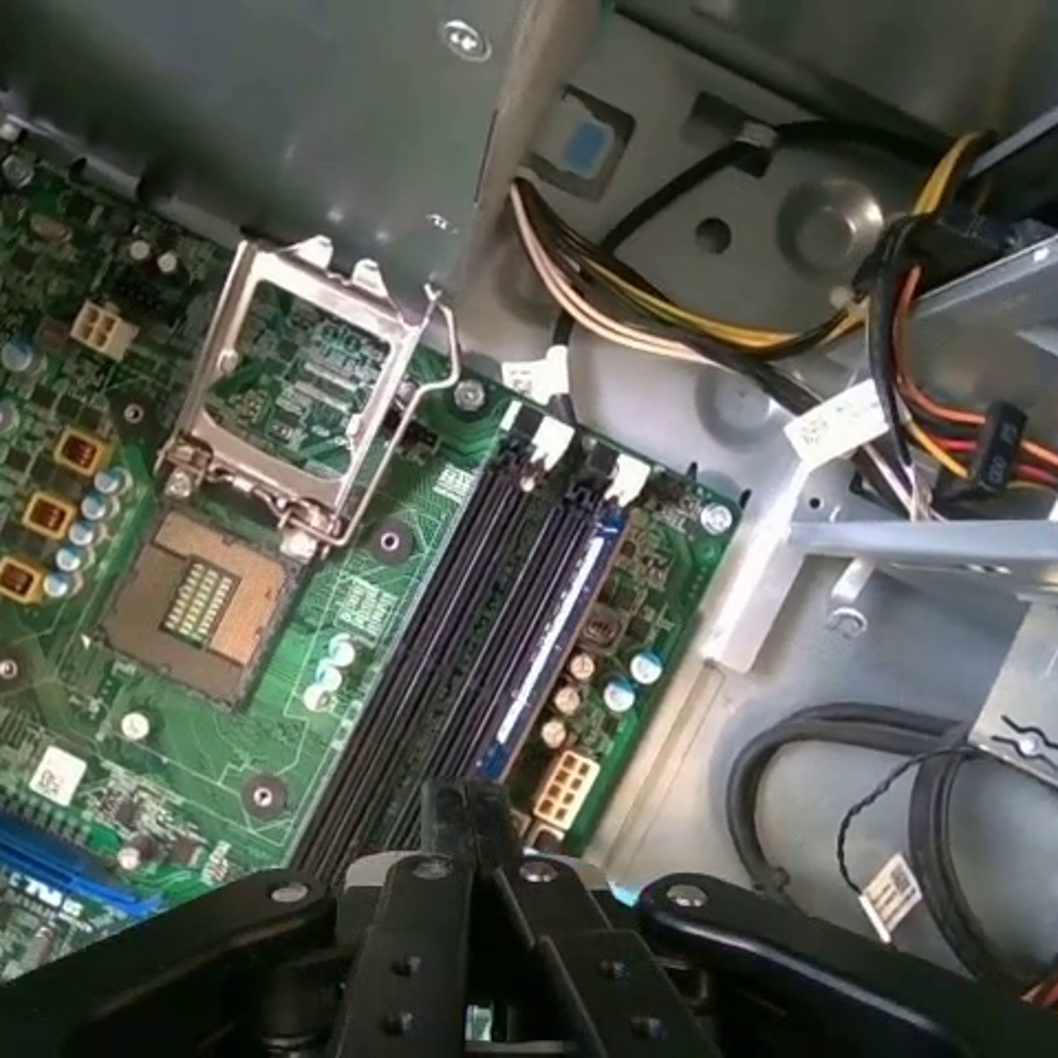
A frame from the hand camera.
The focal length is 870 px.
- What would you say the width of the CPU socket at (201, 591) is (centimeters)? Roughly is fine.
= 4
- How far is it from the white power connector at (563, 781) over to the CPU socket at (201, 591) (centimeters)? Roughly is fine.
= 10
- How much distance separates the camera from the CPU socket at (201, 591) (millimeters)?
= 226
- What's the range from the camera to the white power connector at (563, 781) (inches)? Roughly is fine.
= 9
